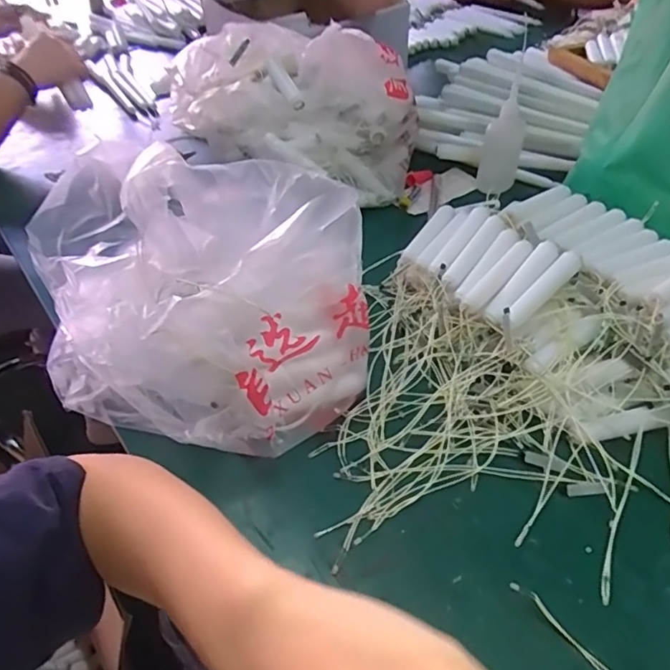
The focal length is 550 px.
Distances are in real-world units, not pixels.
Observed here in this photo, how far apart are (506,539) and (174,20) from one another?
3.985 ft

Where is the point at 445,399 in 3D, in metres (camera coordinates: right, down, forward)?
(0.090, 0.053, 0.447)

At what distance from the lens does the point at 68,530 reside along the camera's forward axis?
0.279 metres

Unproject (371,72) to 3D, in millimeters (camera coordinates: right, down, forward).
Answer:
(45, -318, 656)

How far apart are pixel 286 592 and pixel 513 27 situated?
134.9 centimetres

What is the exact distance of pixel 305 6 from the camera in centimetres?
106.9

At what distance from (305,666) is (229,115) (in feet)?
2.098

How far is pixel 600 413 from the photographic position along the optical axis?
1.440 feet

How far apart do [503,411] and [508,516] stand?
3.27 inches

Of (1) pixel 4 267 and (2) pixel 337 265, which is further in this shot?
(1) pixel 4 267

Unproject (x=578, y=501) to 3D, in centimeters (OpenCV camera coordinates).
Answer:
(17.9, 12.2, 40.0)

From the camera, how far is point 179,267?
0.447 meters

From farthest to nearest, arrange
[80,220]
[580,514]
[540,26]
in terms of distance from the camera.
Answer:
[540,26] → [80,220] → [580,514]

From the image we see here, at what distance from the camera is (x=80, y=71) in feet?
2.897

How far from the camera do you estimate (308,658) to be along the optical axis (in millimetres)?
170

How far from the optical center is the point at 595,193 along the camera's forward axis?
24.61 inches

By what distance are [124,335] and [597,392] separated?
1.217 feet

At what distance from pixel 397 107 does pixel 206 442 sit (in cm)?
45.9

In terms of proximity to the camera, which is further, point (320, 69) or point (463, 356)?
point (320, 69)

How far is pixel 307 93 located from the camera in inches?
26.35

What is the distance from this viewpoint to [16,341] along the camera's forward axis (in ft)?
5.007

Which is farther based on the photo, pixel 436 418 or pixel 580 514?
pixel 436 418

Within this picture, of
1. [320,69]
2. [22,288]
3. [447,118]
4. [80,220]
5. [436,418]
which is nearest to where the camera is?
[436,418]
